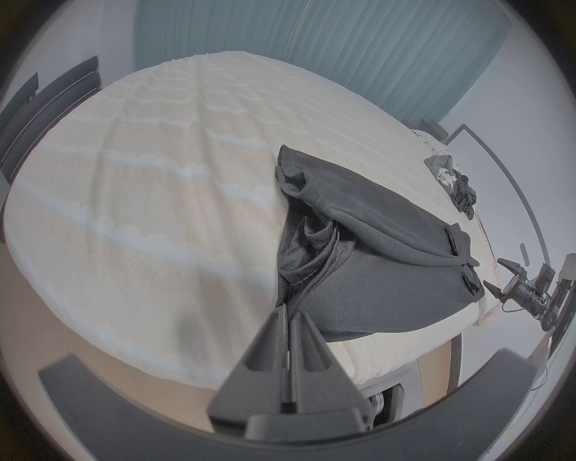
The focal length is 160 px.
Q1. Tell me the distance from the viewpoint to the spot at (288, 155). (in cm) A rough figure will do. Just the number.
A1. 16

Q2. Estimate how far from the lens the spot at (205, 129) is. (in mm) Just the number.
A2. 156

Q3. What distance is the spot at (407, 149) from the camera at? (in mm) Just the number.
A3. 499

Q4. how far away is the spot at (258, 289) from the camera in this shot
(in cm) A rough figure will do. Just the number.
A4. 10

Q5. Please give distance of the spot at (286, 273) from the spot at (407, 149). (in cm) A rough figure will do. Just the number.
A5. 73

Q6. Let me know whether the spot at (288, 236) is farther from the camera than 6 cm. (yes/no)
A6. Yes.

